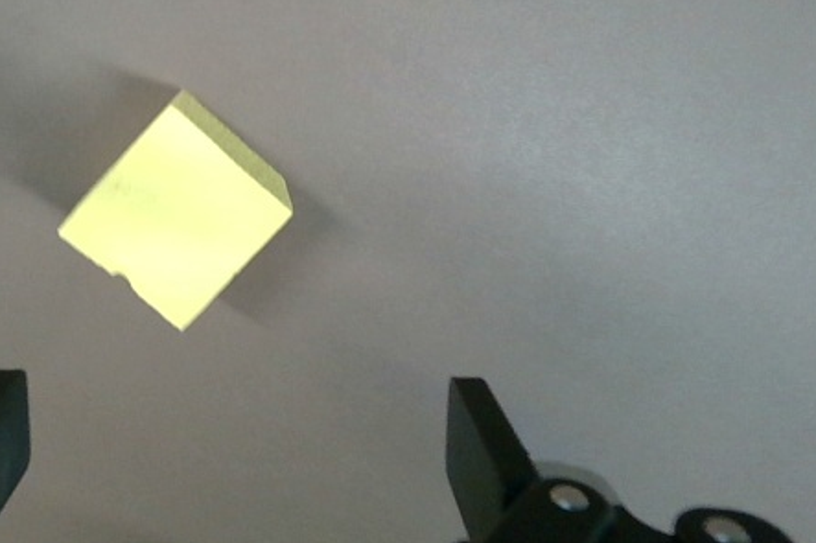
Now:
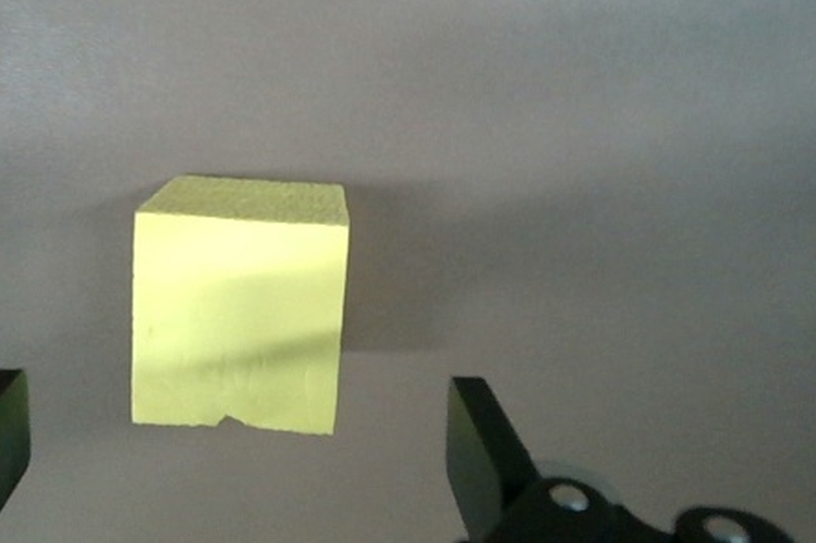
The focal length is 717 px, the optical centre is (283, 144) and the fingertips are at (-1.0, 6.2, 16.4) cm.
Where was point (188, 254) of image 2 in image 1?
[182, 154]
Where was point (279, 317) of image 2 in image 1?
[207, 235]
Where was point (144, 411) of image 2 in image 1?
[71, 231]
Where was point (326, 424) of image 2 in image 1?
[182, 322]
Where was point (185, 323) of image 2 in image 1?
[144, 196]
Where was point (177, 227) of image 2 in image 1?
[188, 132]
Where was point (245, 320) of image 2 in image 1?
[184, 222]
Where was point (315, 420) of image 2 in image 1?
[176, 314]
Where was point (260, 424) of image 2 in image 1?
[140, 293]
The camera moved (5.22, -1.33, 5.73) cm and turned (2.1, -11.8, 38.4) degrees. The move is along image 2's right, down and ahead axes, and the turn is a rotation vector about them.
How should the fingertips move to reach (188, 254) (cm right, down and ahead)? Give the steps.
In image 1: (182, 154)
Lens distortion: small
Corrected for the turn = (182, 154) rotated by (-2.1, 11.8, -38.4) degrees = (356, 191)
Shift in x = 356 - 188 = 168 px
Pixels from centre = 356 - 283 = 73 px
Depth = (focal length * move right - pixels from centre * move ahead) / shift = (717 * 5.22 - 73 * 5.73) / 168 = (3742.74 - 418.29) / 168 = 3324.45 / 168 = 19.8 cm
Right of the camera = (x - centre x) * depth / focal length = (188 - 283) * 19.8 / 717 = -2.6 cm
Down from the camera = (y - centre y) * depth / focal length = (254 - 144) * 19.8 / 717 = 3.0 cm
From the fingertips = (right, down, depth) - fingertips = (-2.6, 3.0, 19.8) - (-1.0, 6.2, 16.4) = (-1.6, -3.2, 3.4) cm
Between the fingers? no
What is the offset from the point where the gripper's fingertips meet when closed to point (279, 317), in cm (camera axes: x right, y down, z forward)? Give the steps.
In image 1: (207, 235)
Lens distortion: small
Corrected for the turn = (207, 235) rotated by (-2.1, 11.8, -38.4) degrees = (427, 241)
Shift in x = 427 - 279 = 148 px
Pixels from centre = 427 - 283 = 144 px
Depth = (focal length * move right - pixels from centre * move ahead) / shift = (717 * 5.22 - 144 * 5.73) / 148 = (3742.74 - 825.12) / 148 = 2917.62 / 148 = 19.7 cm
Right of the camera = (x - centre x) * depth / focal length = (279 - 283) * 19.7 / 717 = -0.1 cm
Down from the camera = (y - centre y) * depth / focal length = (317 - 144) * 19.7 / 717 = 4.8 cm
From the fingertips = (right, down, depth) - fingertips = (-0.1, 4.8, 19.7) - (-1.0, 6.2, 16.4) = (0.9, -1.4, 3.3) cm
Between the fingers? no
